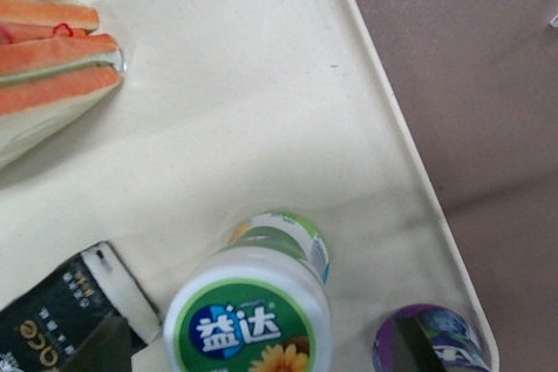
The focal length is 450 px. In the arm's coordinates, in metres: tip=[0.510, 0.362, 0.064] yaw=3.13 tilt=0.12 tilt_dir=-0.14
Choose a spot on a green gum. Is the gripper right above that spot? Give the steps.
Green gum: at (250, 335)
Where the gripper would land: (265, 321)
Offset right in the picture ≈ -0.002 m
Offset up in the picture ≈ 0.002 m
Picture right, in the arm's axes = (cos(yaw), sin(yaw)) = (cos(3.13), sin(3.13)) = (-1.000, 0.012)
Picture up, in the arm's axes = (-sin(yaw), cos(yaw)) = (-0.012, -1.000)
Move = offset right · picture right + offset up · picture up = -0.002 · (-1.000, 0.012) + 0.002 · (-0.012, -1.000) = (0.002, -0.002) m
New position = tip + move = (0.510, 0.362) + (0.002, -0.002) = (0.512, 0.360) m
Length of the move = √(0.002² + (-0.002)²) = 0.003 m
Lined up (within 0.02 m)? 0.003 < 0.02, so yes
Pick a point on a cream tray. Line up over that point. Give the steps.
Cream tray: at (266, 95)
Where the gripper would land: (265, 321)
Offset right in the picture ≈ -0.010 m
Offset up in the picture ≈ 0.080 m
Picture right, in the arm's axes = (cos(yaw), sin(yaw)) = (cos(3.13), sin(3.13)) = (-1.000, 0.012)
Picture up, in the arm's axes = (-sin(yaw), cos(yaw)) = (-0.012, -1.000)
Move = offset right · picture right + offset up · picture up = -0.010 · (-1.000, 0.012) + 0.080 · (-0.012, -1.000) = (0.009, -0.080) m
New position = tip + move = (0.510, 0.362) + (0.009, -0.080) = (0.519, 0.282) m
Length of the move = √(0.009² + (-0.080)²) = 0.081 m
Lined up to begin with (within 0.02 m)? 0.081 ≥ 0.02, so no
